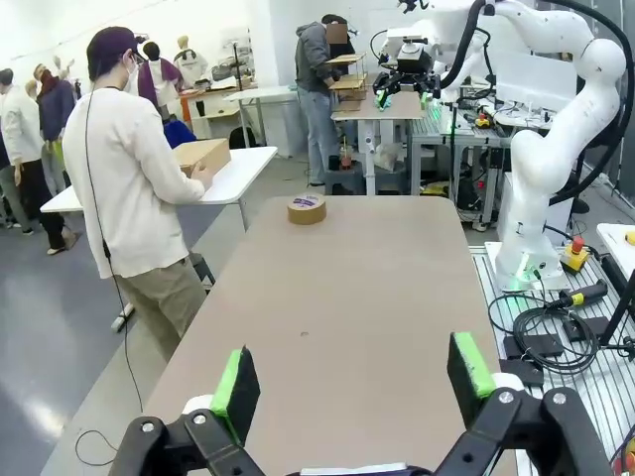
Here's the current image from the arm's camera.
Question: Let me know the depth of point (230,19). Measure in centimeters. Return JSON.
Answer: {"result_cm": 395.7}

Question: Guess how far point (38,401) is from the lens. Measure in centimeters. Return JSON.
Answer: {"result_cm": 145.1}

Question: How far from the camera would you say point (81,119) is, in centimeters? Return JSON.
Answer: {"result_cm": 83.6}

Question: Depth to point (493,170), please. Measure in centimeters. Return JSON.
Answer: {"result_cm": 220.5}

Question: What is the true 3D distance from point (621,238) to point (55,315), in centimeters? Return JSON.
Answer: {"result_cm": 316.7}

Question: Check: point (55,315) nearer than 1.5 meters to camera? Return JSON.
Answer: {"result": false}

